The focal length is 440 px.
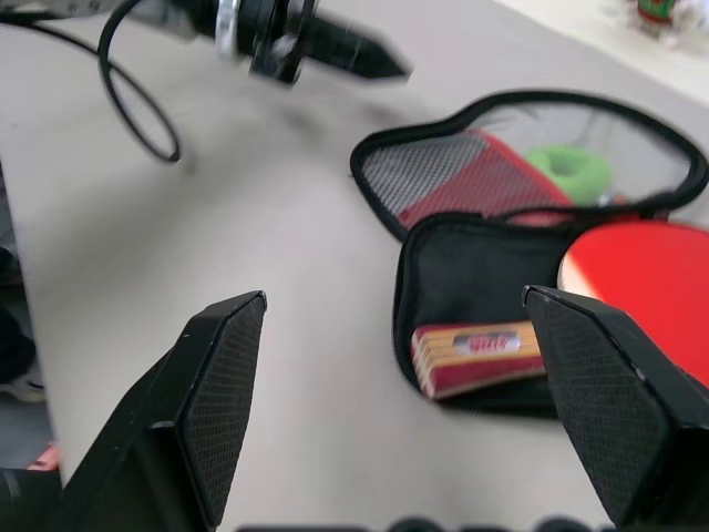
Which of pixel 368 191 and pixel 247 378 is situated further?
pixel 368 191

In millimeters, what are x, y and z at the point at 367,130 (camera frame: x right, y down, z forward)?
(16, -108, 347)

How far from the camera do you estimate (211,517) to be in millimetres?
68

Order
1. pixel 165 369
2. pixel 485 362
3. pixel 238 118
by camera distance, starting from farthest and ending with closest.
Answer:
pixel 238 118, pixel 485 362, pixel 165 369

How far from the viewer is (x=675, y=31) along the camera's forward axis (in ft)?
1.566

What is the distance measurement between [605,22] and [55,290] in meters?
0.626

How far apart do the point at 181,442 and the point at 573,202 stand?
29.9 cm

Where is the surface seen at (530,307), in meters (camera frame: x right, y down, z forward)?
(0.044, 0.010, 0.104)

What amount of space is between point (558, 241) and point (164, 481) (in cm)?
25.7

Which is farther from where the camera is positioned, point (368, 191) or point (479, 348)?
point (368, 191)

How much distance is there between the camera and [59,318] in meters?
0.237

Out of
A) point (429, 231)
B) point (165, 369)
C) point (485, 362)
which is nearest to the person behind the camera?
point (165, 369)

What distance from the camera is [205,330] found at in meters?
0.075

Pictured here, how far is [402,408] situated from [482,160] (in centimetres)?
19.0

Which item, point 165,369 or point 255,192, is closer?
point 165,369

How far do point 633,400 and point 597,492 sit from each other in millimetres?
22

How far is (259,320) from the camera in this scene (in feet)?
0.332

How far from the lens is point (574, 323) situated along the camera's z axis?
3.26 inches

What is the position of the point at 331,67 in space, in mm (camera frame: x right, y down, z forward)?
(-10, -134, 295)

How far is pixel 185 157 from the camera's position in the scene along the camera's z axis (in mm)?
318

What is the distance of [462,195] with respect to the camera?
0.956ft

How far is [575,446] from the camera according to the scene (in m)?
0.083

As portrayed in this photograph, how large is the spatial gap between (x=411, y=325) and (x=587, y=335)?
147mm
